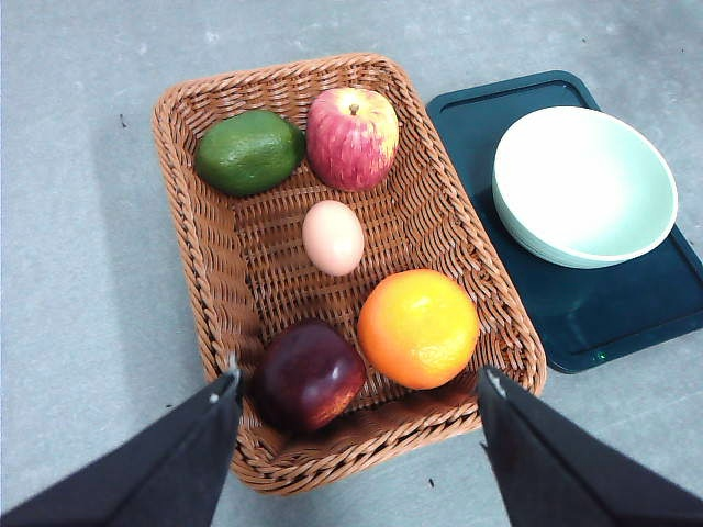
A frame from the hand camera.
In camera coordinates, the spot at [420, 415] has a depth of 12 inches.
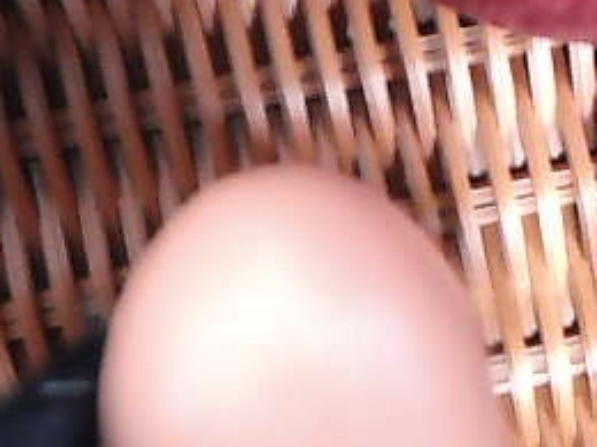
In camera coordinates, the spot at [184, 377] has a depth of 4 inches.
